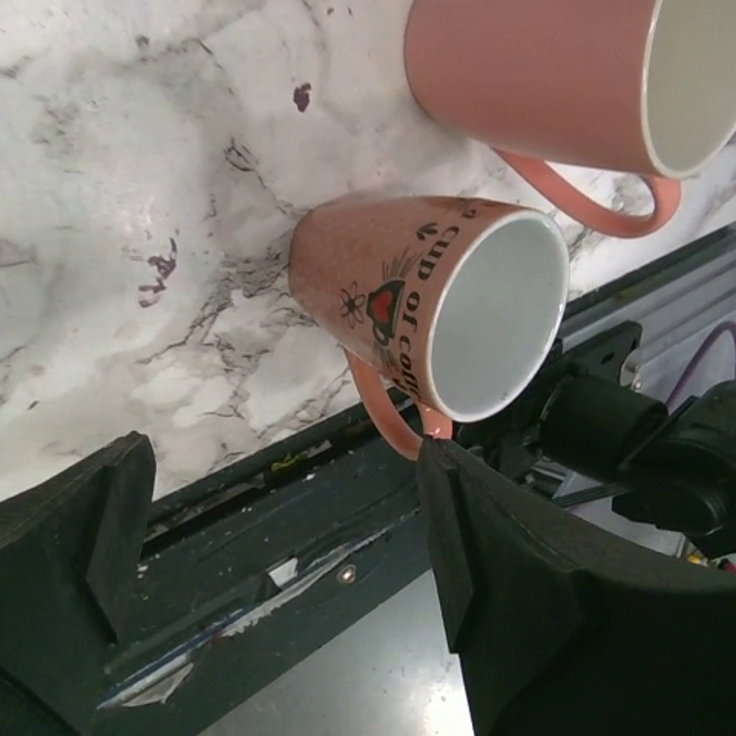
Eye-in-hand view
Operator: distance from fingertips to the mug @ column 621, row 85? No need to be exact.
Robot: 14cm.
